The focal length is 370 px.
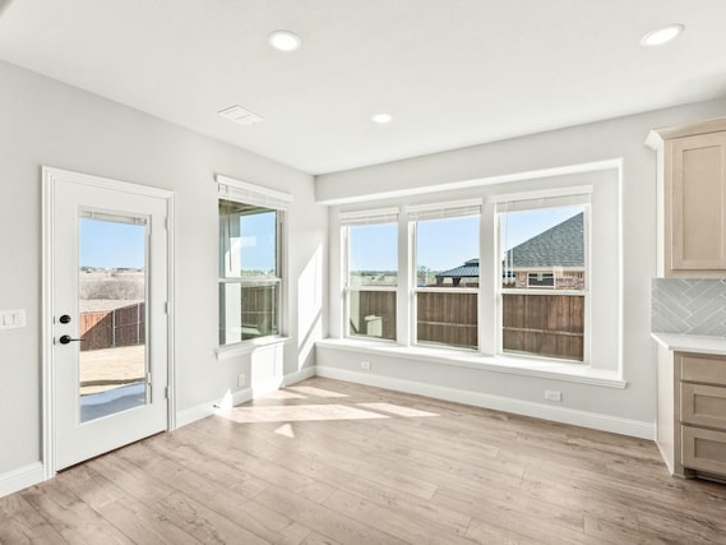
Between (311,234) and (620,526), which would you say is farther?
(311,234)

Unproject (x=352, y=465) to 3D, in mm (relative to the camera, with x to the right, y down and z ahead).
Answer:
(-79, 1431, 2760)

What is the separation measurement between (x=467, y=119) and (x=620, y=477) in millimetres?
2969

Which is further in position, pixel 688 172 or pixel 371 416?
pixel 371 416

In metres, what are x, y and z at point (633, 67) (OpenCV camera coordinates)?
(1.77, -1.35, 2.51)

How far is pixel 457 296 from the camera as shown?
4.51m

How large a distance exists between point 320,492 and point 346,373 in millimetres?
2474

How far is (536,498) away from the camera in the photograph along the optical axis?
2.39 meters

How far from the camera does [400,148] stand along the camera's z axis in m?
4.07

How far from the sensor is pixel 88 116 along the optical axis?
2.70 meters

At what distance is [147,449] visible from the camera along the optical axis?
2899 millimetres

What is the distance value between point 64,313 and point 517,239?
415 cm

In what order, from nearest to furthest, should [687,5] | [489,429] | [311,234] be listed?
[687,5]
[489,429]
[311,234]

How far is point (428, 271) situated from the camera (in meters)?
4.71

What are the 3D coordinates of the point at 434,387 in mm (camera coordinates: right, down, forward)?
(808, 1310, 4274)

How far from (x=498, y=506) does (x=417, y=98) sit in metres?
2.87

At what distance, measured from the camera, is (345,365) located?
492 cm

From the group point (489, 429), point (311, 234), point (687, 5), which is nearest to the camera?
point (687, 5)

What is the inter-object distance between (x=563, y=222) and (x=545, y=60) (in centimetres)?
191

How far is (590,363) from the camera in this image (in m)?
3.76

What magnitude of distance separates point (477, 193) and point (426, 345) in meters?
1.94

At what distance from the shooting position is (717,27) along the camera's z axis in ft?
6.98
